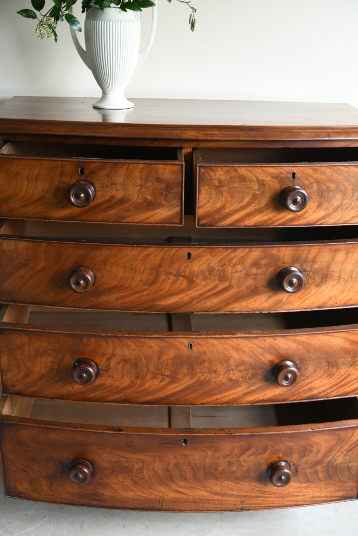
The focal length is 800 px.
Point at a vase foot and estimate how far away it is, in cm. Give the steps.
Pixel: (113, 101)
Opposite edges: (95, 102), (133, 102)
Size in the image = 133 - 95 = 38 px
Actual size ≈ 11.5 cm
Depth = focal length * actual size / size in the image = 800 * 11.5 / 38 = 242.1 cm
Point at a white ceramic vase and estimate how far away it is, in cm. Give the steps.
Pixel: (113, 51)
Opposite edges: (112, 108), (114, 7)
Size in the image = sqrt((114 - 112)^2 + (108 - 7)^2) = 101 px
Actual size ≈ 29.6 cm
Depth = focal length * actual size / size in the image = 800 * 29.6 / 101 = 234.5 cm
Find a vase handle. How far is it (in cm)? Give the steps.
Pixel: (78, 44)
Opposite edges: (68, 8), (89, 68)
Size in the image = sqrt((89 - 68)^2 + (68 - 8)^2) = 64 px
Actual size ≈ 19.2 cm
Depth = focal length * actual size / size in the image = 800 * 19.2 / 64 = 240.0 cm
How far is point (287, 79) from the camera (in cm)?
285.6
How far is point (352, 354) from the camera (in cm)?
241.5
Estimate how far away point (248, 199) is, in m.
2.215
